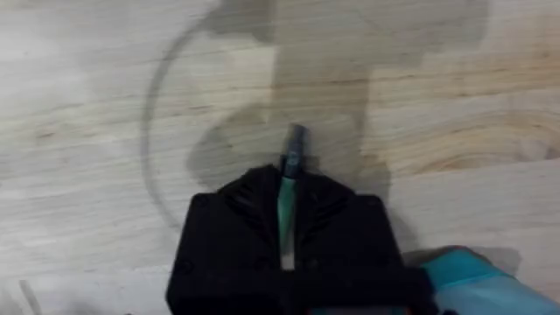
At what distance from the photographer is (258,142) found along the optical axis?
0.202m

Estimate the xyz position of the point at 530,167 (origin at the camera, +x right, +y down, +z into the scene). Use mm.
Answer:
(156, 9, 202)

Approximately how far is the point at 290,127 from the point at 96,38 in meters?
0.127

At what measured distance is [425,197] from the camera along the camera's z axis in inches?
8.19

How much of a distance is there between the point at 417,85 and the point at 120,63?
0.180 meters

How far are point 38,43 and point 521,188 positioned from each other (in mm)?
313

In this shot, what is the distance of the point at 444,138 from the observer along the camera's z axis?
0.199 meters

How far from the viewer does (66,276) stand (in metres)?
0.228

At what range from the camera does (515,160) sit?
7.91 inches

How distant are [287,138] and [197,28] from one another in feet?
0.276

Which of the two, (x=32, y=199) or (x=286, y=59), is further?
(x=32, y=199)

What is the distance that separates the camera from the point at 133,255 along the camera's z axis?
0.223 meters

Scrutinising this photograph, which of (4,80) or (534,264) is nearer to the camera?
(4,80)

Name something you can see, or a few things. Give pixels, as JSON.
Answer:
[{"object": "green pen", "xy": [286, 197]}]

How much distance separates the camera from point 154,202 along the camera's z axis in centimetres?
21.4

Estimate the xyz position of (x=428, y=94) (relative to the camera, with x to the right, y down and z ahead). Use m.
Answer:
(0.087, -0.035, 0.193)

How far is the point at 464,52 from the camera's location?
187 mm
